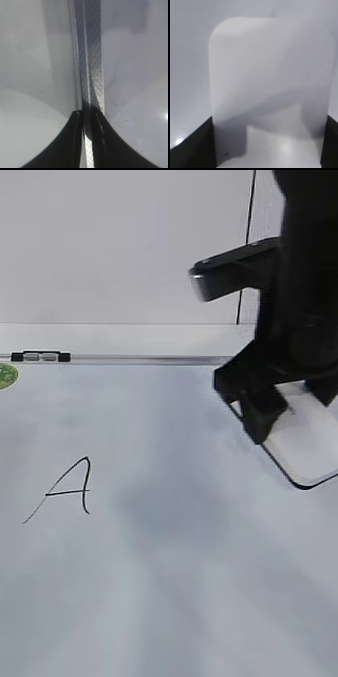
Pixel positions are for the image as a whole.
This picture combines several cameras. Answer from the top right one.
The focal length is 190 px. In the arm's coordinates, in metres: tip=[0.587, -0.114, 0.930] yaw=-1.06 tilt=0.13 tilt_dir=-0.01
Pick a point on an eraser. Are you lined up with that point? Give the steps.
Eraser: at (272, 90)
Where the gripper would land: (268, 126)
Error right in the image ≈ 0.000 m
Error up in the image ≈ 0.031 m
Image right, in the arm's axes = (cos(yaw), sin(yaw)) = (cos(-1.06), sin(-1.06)) = (0.489, -0.872)
Image up, in the arm's axes = (-sin(yaw), cos(yaw)) = (0.872, 0.489)
Move = error right * image right + error up * image up = 0.000 * (0.489, -0.872) + 0.031 * (0.872, 0.489) = (0.027, 0.015) m
New position = tip + move = (0.587, -0.114) + (0.027, 0.015) = (0.614, -0.099) m
Length of the move = sqrt(0.027^2 + 0.015^2) = 0.031 m
Lined up (within 0.02 m)? 0.031 >= 0.02, so no
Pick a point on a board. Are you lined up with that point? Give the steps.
Board: at (271, 78)
Where the gripper would land: (268, 126)
Error right in the image ≈ 0.000 m
Error up in the image ≈ 0.037 m
Image right, in the arm's axes = (cos(yaw), sin(yaw)) = (cos(-1.06), sin(-1.06)) = (0.489, -0.872)
Image up, in the arm's axes = (-sin(yaw), cos(yaw)) = (0.872, 0.489)
Move = error right * image right + error up * image up = 0.000 * (0.489, -0.872) + 0.037 * (0.872, 0.489) = (0.032, 0.018) m
New position = tip + move = (0.587, -0.114) + (0.032, 0.018) = (0.619, -0.096) m
Length of the move = sqrt(0.032^2 + 0.018^2) = 0.037 m
Lined up (within 0.02 m)? 0.037 >= 0.02, so no
